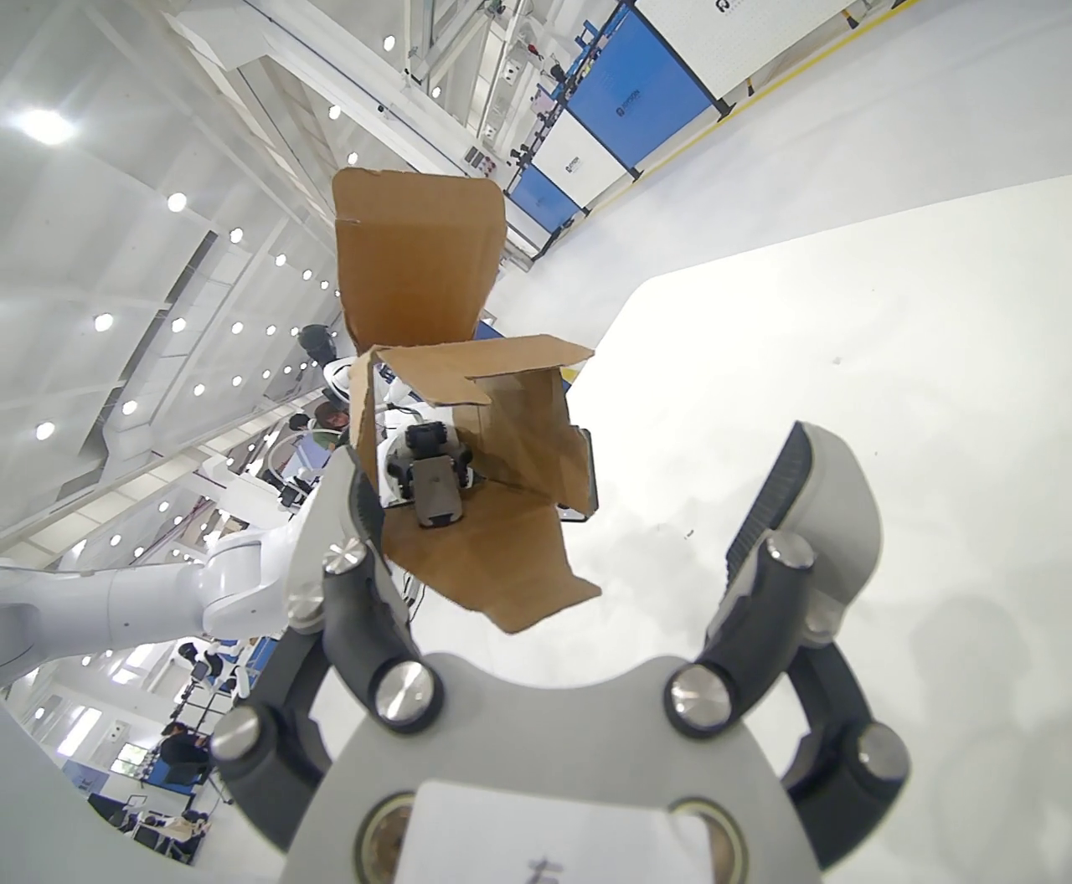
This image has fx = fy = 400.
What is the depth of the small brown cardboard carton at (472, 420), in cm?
16.7
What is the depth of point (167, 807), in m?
3.193
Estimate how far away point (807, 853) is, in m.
0.042
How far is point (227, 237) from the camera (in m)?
4.559
